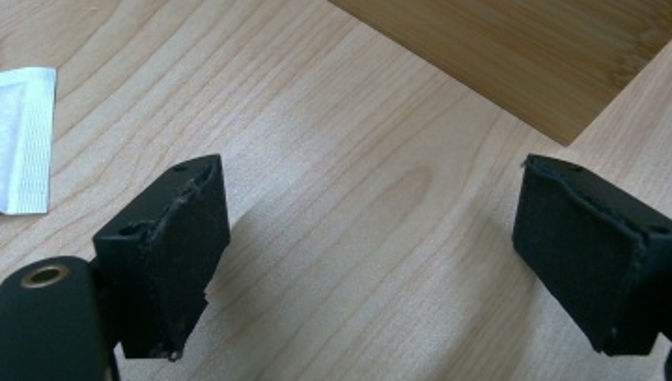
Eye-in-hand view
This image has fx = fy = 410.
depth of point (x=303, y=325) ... 0.09 metres
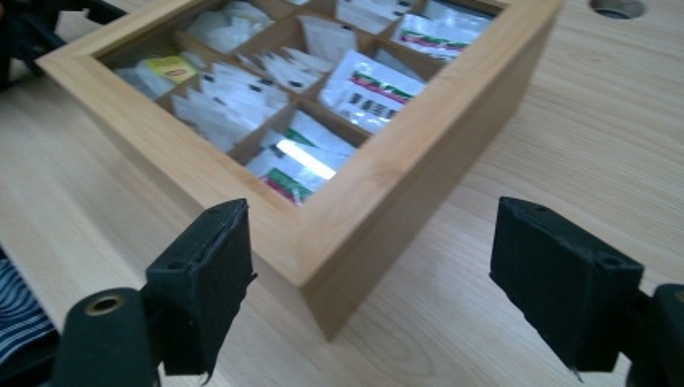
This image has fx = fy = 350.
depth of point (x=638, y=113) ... 0.27 metres
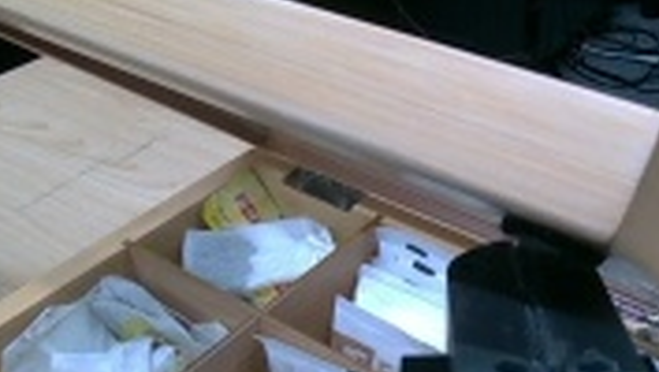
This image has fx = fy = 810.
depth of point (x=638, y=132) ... 0.07 metres
